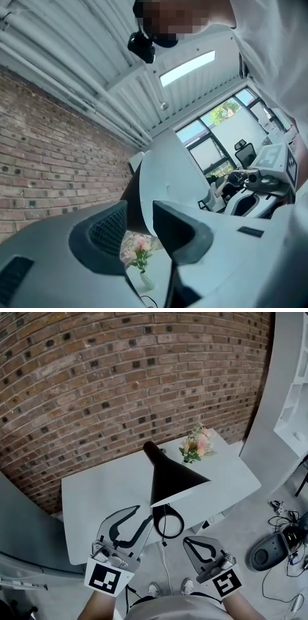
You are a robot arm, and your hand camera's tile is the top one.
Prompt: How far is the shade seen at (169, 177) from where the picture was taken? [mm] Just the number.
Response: 2599

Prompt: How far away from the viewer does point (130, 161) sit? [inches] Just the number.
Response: 65.8

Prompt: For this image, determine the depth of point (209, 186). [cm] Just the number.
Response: 228.2

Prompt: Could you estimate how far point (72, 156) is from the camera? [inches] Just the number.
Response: 27.4

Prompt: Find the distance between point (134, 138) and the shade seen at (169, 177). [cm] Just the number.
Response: 134.2

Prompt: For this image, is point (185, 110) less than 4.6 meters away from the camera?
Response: Yep

